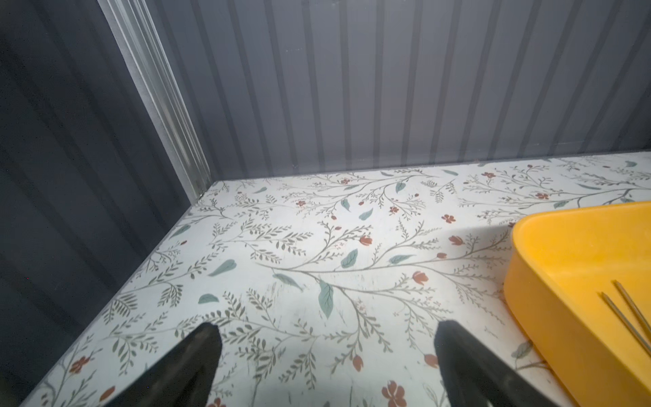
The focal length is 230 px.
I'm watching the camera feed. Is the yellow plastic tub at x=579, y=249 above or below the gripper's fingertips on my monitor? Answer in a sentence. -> The yellow plastic tub at x=579, y=249 appears above the gripper's fingertips in the photo.
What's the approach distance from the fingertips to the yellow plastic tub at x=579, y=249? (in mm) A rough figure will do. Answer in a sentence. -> Depth-wise, along the approach, the yellow plastic tub lies in front of the fingers by 105 mm.
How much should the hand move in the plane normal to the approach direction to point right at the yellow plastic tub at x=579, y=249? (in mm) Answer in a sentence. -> To line the gripper up with the yellow plastic tub at x=579, y=249 in its own frame, it should move 232 mm right and 41 mm down.
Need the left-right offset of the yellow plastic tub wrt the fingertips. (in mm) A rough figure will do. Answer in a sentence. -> The off-center distance of the yellow plastic tub from the gripper centerline is 232 mm right.
